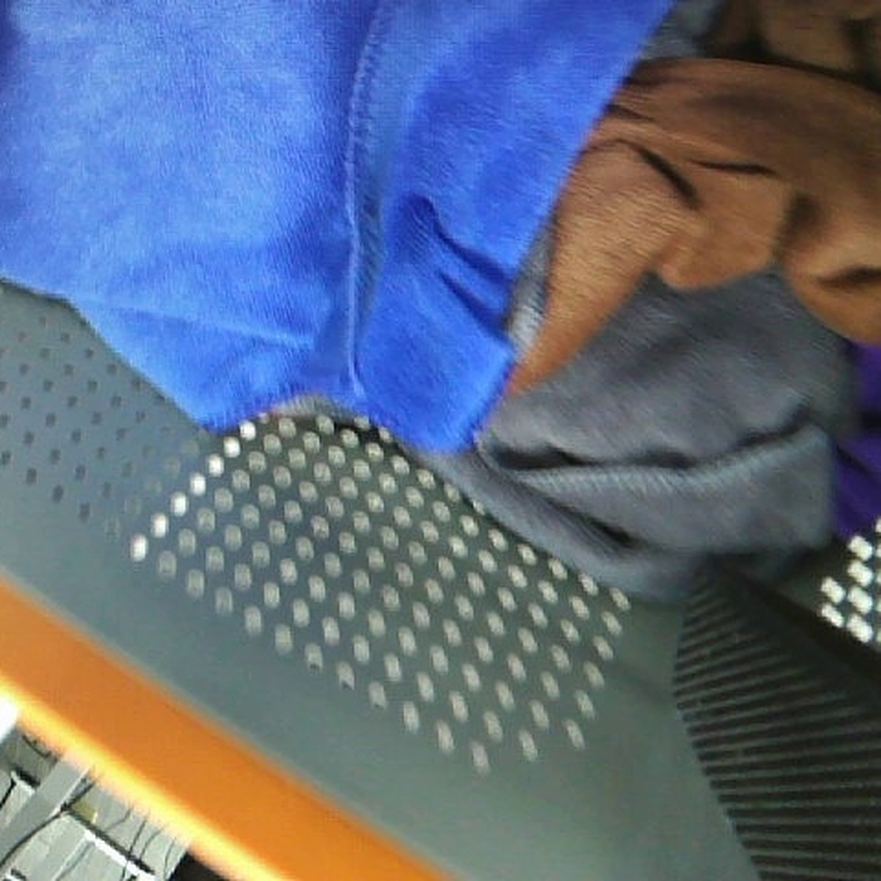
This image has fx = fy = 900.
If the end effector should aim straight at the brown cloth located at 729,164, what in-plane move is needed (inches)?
right 4.1 inches, up 1.8 inches
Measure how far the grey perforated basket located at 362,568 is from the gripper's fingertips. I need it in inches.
approx. 6.5 inches
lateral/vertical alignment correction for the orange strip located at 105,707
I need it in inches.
left 2.2 inches, down 3.4 inches
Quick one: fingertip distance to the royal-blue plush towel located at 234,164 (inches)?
approx. 7.0 inches
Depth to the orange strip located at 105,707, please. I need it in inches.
approx. 9.4 inches
